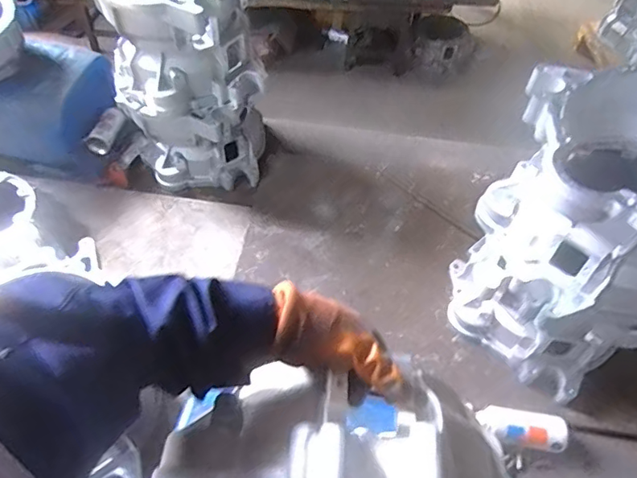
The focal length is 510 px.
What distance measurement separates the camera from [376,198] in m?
1.32

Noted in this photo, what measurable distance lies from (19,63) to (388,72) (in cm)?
166.4

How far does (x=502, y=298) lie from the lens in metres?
0.97

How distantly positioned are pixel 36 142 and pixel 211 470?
3.928ft

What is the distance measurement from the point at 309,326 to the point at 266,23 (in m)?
2.16

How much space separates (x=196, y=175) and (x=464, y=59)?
1.71 m

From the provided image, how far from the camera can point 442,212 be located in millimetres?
1304

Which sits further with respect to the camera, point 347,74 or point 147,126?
point 347,74

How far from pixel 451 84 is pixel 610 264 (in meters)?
1.93

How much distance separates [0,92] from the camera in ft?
4.02

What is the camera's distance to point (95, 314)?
0.36m

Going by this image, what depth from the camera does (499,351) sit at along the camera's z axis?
3.462 ft

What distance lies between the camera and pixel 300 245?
120.2 centimetres

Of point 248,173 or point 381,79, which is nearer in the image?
point 248,173

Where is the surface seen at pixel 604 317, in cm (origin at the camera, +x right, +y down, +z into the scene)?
(45.6, 12.5, 84.8)

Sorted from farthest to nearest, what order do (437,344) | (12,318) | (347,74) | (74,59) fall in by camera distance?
(347,74) → (74,59) → (437,344) → (12,318)

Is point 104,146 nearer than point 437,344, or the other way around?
point 437,344

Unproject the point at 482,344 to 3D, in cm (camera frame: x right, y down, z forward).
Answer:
(33.5, 21.8, 107.7)

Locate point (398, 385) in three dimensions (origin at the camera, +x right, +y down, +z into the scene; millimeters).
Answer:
(66, 123, 435)

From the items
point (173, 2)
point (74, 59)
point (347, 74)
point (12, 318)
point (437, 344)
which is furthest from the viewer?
point (347, 74)

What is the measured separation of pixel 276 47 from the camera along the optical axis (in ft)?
7.90

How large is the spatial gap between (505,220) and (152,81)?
30.78 inches

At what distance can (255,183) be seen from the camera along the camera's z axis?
4.442 feet
